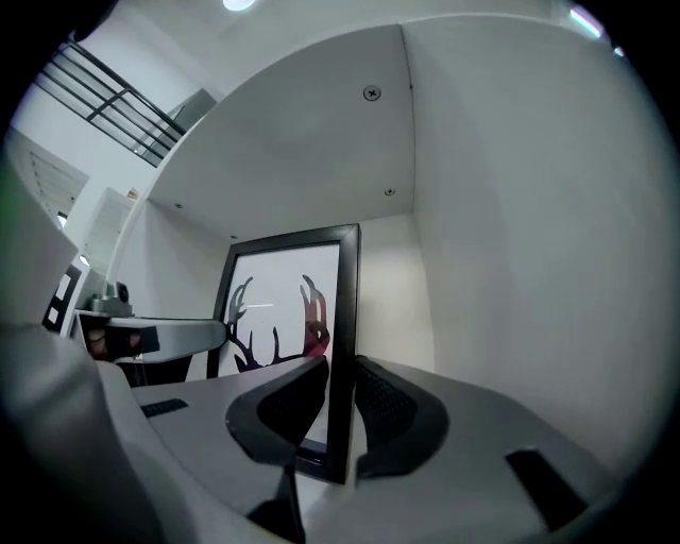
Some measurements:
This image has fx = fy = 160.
In camera coordinates, the spot at (262, 379) has a depth of 2.6 inches.
Looking through the camera, the spot at (332, 251) is about 4.9 inches away.
The estimated depth of the spot at (461, 205) from the camera is 3.1 inches.
From the look of it, the spot at (465, 200) is 2.8 inches from the camera.
Measured point to point, the spot at (465, 200) and the spot at (392, 201) are 6.5 inches apart.
